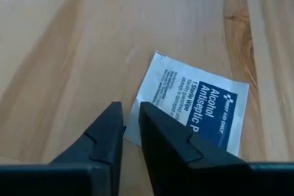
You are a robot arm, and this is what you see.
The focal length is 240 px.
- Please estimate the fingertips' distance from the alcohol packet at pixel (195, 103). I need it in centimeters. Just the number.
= 2.6
